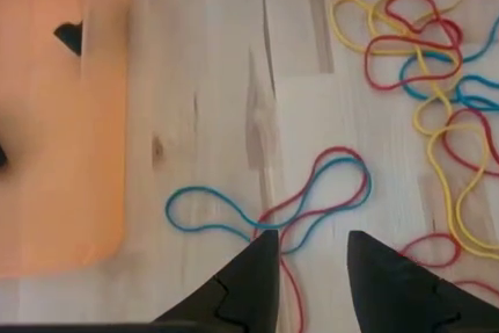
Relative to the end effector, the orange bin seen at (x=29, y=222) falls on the left.
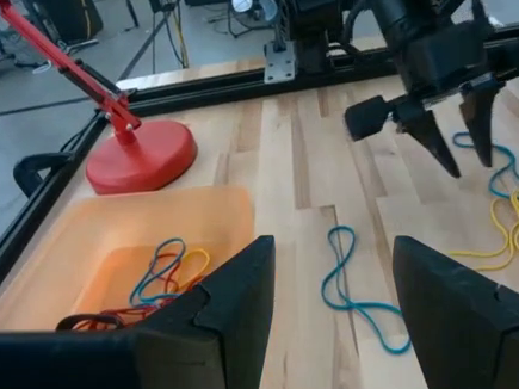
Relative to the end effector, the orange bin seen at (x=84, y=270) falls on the left.
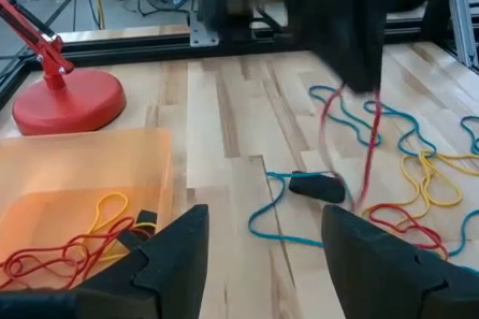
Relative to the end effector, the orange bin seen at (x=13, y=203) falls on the left.
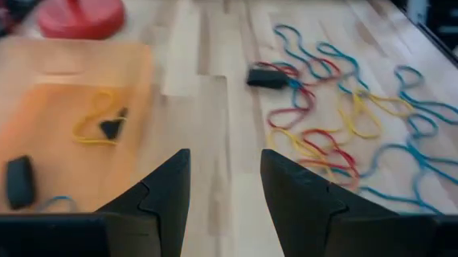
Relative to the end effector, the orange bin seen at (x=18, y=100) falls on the left.
